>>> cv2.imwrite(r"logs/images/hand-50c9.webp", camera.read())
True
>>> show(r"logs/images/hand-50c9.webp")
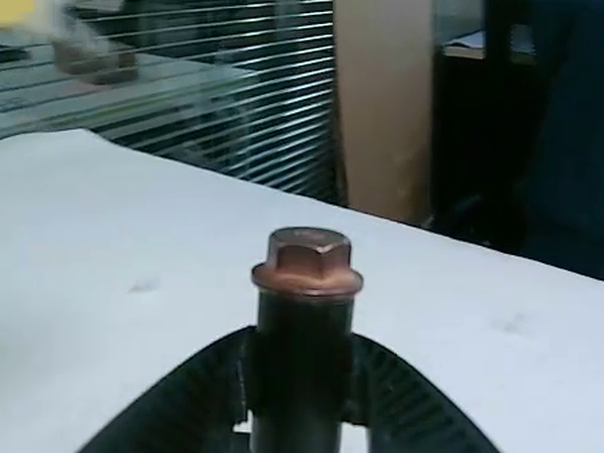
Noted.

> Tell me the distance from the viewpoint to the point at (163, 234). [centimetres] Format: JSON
{"result_cm": 49.9}
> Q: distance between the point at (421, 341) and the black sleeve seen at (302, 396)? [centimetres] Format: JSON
{"result_cm": 25.1}
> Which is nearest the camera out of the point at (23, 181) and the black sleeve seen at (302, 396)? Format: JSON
{"result": "black sleeve seen at (302, 396)"}
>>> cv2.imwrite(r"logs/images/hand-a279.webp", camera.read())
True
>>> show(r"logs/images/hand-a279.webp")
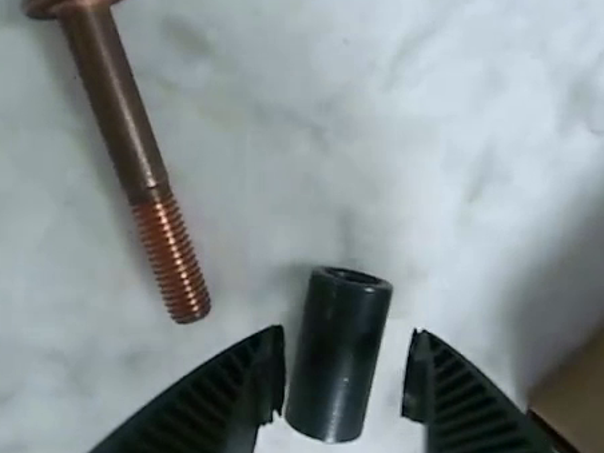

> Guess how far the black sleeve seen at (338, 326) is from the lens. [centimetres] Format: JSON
{"result_cm": 11.5}
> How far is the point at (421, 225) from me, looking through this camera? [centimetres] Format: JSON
{"result_cm": 12.8}
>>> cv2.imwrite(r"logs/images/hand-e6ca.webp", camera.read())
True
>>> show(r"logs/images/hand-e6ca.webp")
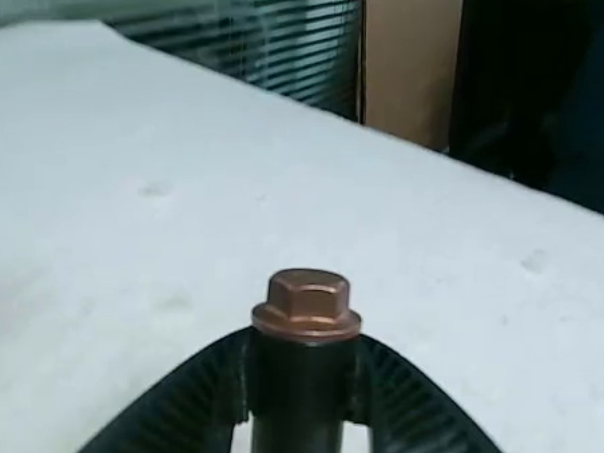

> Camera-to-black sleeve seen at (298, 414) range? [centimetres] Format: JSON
{"result_cm": 11.9}
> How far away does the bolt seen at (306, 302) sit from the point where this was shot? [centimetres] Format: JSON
{"result_cm": 11.7}
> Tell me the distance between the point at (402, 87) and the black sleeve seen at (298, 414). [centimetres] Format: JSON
{"result_cm": 134.9}
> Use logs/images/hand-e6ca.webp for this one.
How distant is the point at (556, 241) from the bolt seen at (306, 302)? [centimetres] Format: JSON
{"result_cm": 32.3}
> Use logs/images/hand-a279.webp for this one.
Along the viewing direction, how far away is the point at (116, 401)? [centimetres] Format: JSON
{"result_cm": 12.9}
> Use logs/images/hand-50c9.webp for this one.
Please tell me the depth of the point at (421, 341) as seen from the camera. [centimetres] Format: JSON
{"result_cm": 35.7}
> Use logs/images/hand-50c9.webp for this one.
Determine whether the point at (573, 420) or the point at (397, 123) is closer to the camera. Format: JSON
{"result": "point at (573, 420)"}
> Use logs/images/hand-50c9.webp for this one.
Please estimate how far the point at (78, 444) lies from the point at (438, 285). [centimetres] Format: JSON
{"result_cm": 25.1}
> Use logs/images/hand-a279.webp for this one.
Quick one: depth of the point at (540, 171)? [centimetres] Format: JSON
{"result_cm": 12.8}
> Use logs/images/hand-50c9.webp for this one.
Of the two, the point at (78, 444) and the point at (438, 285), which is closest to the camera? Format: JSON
{"result": "point at (78, 444)"}
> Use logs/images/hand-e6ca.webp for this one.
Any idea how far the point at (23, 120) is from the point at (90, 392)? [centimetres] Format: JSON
{"result_cm": 30.4}
